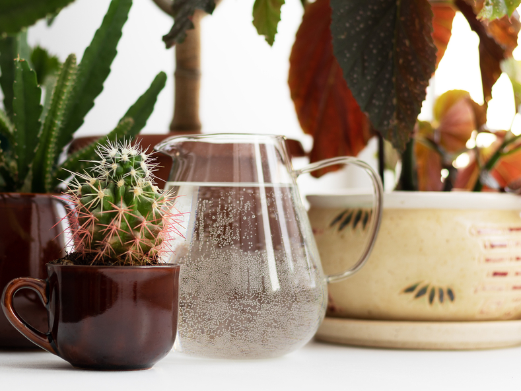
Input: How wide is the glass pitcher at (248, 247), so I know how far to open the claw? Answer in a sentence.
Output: The glass pitcher at (248, 247) is roughly 5 in across.
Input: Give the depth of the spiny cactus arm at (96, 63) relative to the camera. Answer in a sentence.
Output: The z-distance from the camera to the spiny cactus arm at (96, 63) is 25 in.
